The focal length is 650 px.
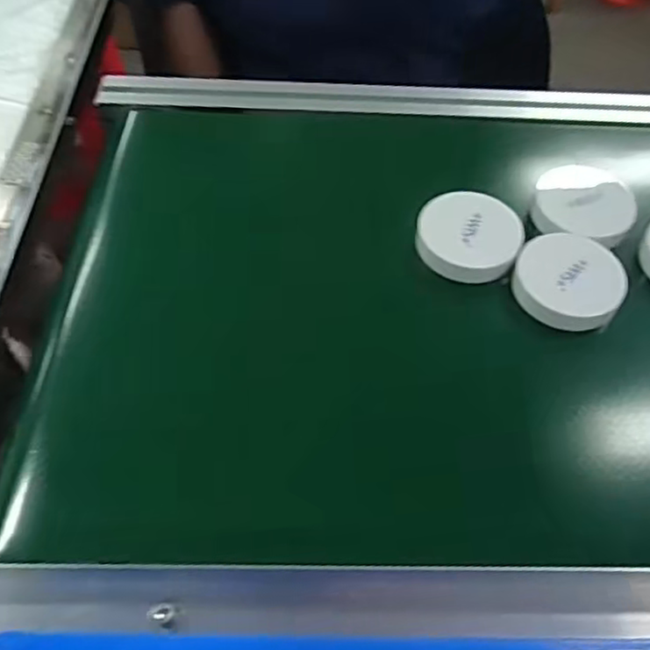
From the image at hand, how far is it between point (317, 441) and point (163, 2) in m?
0.673

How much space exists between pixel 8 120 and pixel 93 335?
0.275 meters

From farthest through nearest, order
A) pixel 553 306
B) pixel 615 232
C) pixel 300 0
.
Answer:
1. pixel 300 0
2. pixel 615 232
3. pixel 553 306

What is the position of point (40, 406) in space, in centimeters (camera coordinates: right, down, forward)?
(-19.0, 5.5, 45.0)

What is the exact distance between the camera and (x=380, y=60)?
89.2 centimetres

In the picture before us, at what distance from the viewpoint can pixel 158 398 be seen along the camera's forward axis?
489mm

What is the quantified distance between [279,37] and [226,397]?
607 mm

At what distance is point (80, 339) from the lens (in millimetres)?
477

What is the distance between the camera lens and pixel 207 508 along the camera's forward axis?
1.564 feet

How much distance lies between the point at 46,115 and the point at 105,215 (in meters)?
0.124

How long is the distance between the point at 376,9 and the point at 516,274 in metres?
0.548

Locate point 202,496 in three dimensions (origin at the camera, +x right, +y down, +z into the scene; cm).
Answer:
(-8.9, 12.5, 47.9)

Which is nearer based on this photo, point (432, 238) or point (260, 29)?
point (432, 238)

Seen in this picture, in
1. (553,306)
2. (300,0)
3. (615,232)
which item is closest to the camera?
(553,306)

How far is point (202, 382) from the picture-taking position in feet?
1.630

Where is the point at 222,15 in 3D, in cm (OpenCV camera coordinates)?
(-13.6, -41.4, 88.9)

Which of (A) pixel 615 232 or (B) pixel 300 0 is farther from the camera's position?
(B) pixel 300 0

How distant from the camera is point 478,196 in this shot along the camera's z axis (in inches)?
19.71

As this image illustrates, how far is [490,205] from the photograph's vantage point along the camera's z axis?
19.53 inches

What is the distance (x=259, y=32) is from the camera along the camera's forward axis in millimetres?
901

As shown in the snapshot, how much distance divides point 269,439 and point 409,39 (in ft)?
2.014

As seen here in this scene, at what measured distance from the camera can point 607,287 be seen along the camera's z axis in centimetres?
45.3
